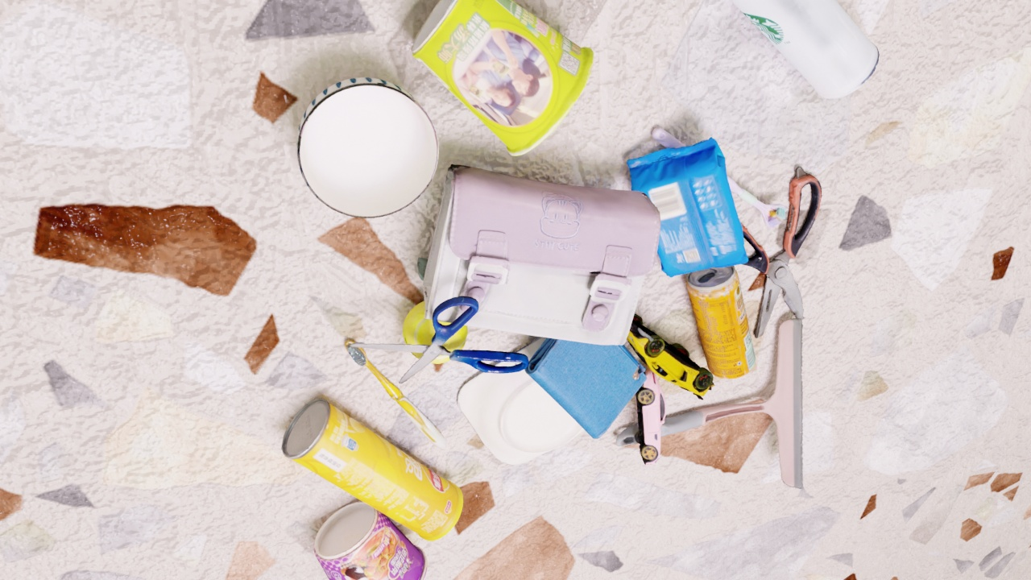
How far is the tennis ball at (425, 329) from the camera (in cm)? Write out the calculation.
Opposite edges: (406, 315), (461, 348)
Real size parallel to the image plane: about 6.5 cm
Size in pixels = sqrt((461 - 406)^2 + (348 - 315)^2) = 64 px
Focal length: about 740 px
Depth = focal length * real size / size in pixels = 740 * 6.5 / 64 = 75.2 cm
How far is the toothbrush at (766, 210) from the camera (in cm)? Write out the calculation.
Opposite edges: (650, 135), (784, 221)
Real size parallel to the image plane: about 16.7 cm
Size in pixels = sqrt((784 - 650)^2 + (221 - 135)^2) = 159 px
Depth = focal length * real size / size in pixels = 740 * 16.7 / 159 = 77.7 cm
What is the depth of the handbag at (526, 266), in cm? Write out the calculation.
Opposite edges: (430, 238), (649, 271)
Real size parallel to the image plane: about 20.9 cm
Size in pixels = sqrt((649 - 430)^2 + (271 - 238)^2) = 221 px
Depth = focal length * real size / size in pixels = 740 * 20.9 / 221 = 70.0 cm
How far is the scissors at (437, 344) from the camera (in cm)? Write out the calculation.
Opposite edges: (348, 344), (528, 363)
Real size parallel to the image plane: about 17.1 cm
Size in pixels = sqrt((528 - 348)^2 + (363 - 344)^2) = 181 px
Depth = focal length * real size / size in pixels = 740 * 17.1 / 181 = 69.9 cm
